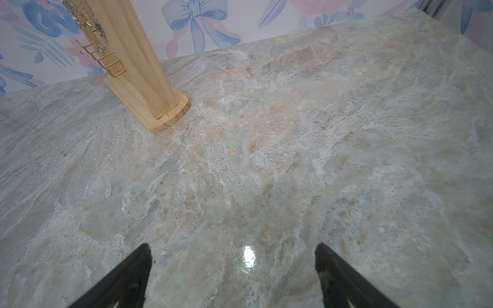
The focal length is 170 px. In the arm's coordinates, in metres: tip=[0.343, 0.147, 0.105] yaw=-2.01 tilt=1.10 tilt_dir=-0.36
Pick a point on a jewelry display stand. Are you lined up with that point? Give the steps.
Jewelry display stand: at (133, 48)
Spot straight below the gripper: (252, 269)
Gap right in the picture ≈ -0.133 m
Gap up in the picture ≈ 0.222 m
Picture right, in the arm's axes = (cos(yaw), sin(yaw)) = (cos(-2.01), sin(-2.01)) = (-0.425, -0.905)
Picture up, in the arm's axes = (-sin(yaw), cos(yaw)) = (0.905, -0.425)
Move = gap right × picture right + gap up × picture up = -0.133 × (-0.425, -0.905) + 0.222 × (0.905, -0.425) = (0.257, 0.026) m
Goal = tip + move = (0.343, 0.147) + (0.257, 0.026) = (0.600, 0.173) m
Distance to move = √(0.257² + 0.026²) = 0.258 m
Lined up (within 0.02 m)? 0.258 ≥ 0.02, so no
